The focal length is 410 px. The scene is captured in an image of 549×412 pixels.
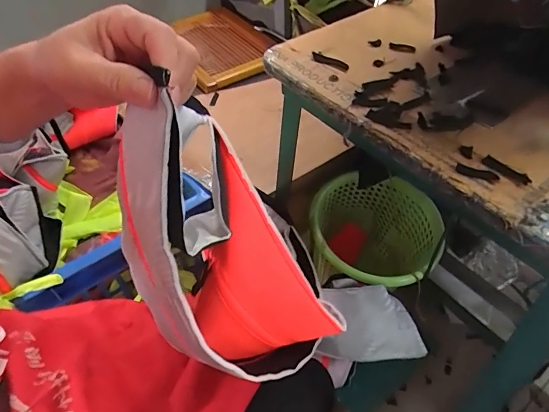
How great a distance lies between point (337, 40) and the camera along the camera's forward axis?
55.0 cm

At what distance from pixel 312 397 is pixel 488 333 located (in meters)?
0.65

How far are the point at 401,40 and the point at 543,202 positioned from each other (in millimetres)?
277

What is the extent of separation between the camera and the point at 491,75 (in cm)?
46.4

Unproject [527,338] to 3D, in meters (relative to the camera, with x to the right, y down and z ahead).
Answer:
(0.244, 0.129, 0.397)

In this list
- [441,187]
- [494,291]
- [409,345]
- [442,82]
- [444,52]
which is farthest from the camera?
[494,291]

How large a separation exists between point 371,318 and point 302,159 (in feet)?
1.07

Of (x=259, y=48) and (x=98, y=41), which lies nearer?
(x=98, y=41)

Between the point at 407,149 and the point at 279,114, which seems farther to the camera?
the point at 279,114

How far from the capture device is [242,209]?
0.34 meters

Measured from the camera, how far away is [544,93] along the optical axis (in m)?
0.44

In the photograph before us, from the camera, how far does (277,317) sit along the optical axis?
36.7 cm

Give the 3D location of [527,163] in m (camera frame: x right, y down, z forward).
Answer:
(0.238, -0.040, 0.386)

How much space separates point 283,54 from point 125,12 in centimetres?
29.5

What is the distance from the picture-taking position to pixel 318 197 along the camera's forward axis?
2.987 ft

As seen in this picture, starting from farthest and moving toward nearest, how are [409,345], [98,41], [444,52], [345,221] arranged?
[345,221], [409,345], [444,52], [98,41]

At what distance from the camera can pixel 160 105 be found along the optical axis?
9.50 inches

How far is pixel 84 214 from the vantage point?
2.718ft

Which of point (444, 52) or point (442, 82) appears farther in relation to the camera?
point (444, 52)

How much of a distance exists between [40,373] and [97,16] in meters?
0.28

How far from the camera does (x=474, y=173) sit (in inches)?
14.78

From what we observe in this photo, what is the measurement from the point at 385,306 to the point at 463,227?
0.52m

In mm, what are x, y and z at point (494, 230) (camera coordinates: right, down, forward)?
(192, 21, 357)
